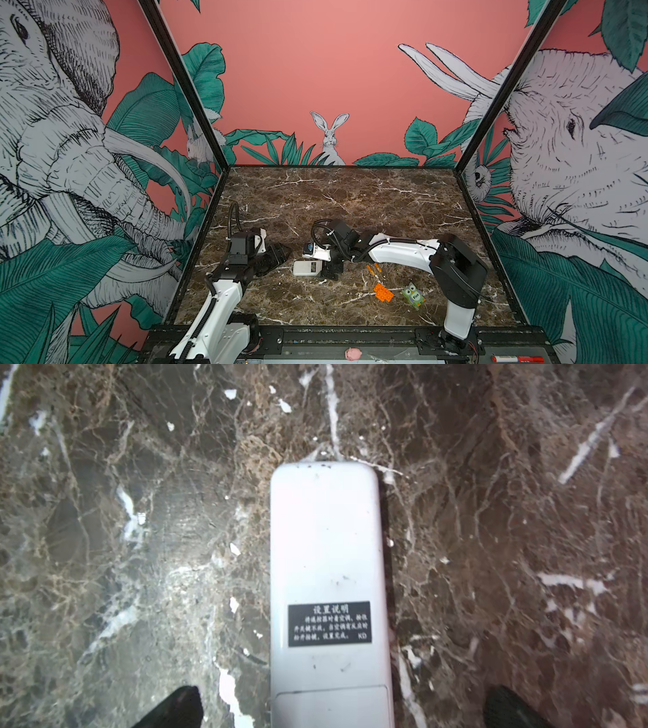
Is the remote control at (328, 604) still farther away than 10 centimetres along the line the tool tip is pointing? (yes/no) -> no
